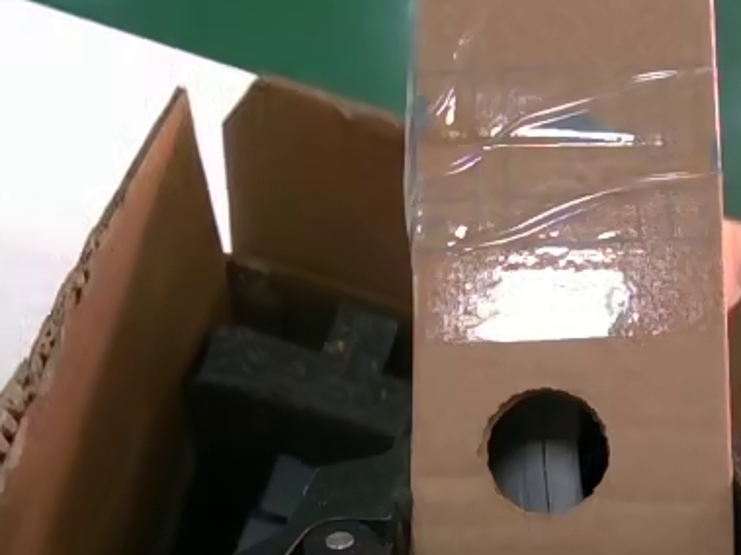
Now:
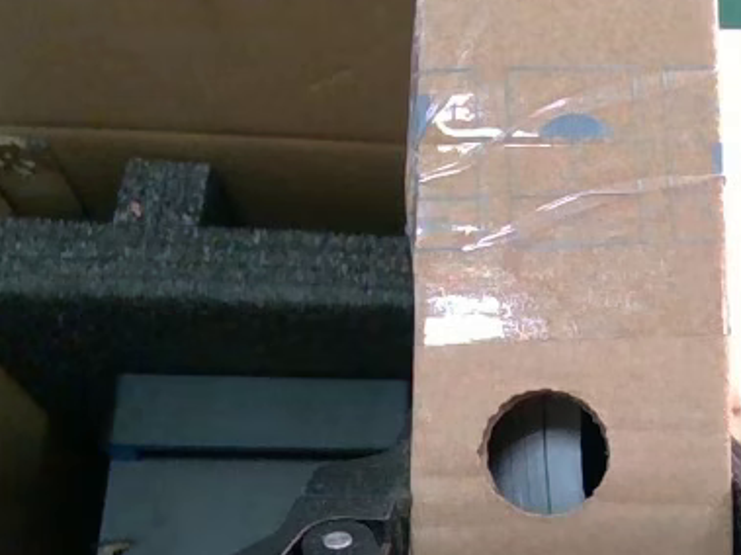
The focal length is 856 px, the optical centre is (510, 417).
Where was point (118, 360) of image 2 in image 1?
[283, 447]
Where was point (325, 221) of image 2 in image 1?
hidden
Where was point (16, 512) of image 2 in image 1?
[163, 540]
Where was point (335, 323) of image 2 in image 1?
hidden
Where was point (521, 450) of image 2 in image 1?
moved
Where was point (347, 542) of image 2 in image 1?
on the gripper
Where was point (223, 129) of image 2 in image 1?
hidden
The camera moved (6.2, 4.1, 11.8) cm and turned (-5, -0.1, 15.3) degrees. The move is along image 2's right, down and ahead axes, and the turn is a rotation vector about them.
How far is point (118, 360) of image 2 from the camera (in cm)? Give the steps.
Same point in image 1: (283, 447)
Lens distortion: small
Corrected for the turn = (283, 447) rotated by (5, 0.1, -15.3) degrees = (291, 432)
Parallax in x = 291 − 118 = 173 px
Pixels from centre = 291 − 510 = -219 px
Depth = (focal length × move right − pixels from centre × move ahead) ÷ parallax = (856 × 6.2 − (-219) × 11.8) ÷ 173 = (5307.2 − (-2584.2)) ÷ 173 = 7891.4 ÷ 173 = 45.6 cm
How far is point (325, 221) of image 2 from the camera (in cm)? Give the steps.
Same point in image 1: hidden, so can't triangulate
Estimated depth ≈ 48.1 cm
